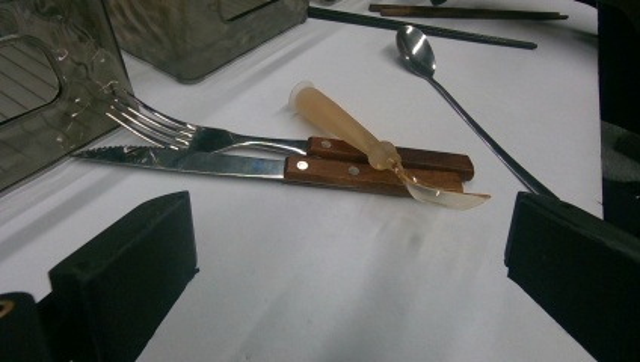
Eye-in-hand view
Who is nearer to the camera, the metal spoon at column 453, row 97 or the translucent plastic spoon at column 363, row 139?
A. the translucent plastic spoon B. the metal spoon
A.
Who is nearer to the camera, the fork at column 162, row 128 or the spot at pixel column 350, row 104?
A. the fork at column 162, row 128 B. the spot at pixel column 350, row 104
A.
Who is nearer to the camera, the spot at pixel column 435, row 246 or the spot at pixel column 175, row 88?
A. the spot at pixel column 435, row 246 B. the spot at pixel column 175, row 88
A.
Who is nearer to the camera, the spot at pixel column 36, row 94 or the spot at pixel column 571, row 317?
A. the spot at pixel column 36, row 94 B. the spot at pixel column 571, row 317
B.
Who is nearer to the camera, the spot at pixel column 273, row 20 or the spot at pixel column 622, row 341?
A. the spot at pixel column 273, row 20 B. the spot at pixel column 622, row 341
B.
